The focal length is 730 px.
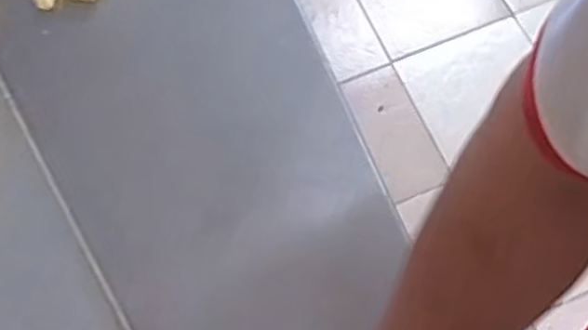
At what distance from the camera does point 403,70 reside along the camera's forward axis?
157.1cm

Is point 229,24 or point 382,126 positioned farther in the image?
point 382,126

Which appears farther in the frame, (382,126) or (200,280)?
(382,126)

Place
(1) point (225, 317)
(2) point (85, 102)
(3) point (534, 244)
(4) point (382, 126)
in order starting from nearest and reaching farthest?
(3) point (534, 244) → (1) point (225, 317) → (2) point (85, 102) → (4) point (382, 126)

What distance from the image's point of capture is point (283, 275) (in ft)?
1.78

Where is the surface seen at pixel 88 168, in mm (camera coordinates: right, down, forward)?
(-160, 2, 594)

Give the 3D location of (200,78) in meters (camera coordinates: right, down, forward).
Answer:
(-0.079, -0.075, 0.631)

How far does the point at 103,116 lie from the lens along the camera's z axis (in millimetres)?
617

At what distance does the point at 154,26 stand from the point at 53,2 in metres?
0.10

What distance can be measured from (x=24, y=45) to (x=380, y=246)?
36.5cm

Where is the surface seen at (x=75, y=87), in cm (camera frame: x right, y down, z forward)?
(-18.4, -6.6, 63.3)

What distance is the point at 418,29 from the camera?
1.61 metres

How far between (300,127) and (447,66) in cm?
102.4

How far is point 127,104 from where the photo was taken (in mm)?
623

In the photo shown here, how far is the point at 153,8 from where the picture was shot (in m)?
0.67

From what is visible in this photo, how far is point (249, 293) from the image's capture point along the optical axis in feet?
1.77

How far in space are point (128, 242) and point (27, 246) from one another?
7.6 centimetres

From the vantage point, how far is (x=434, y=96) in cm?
153.6

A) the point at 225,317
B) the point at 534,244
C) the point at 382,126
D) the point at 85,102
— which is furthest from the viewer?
the point at 382,126

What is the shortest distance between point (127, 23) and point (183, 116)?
113 mm

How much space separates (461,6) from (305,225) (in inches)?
47.11

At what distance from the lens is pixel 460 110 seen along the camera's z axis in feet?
4.96

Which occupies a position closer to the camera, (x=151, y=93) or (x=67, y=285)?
(x=67, y=285)
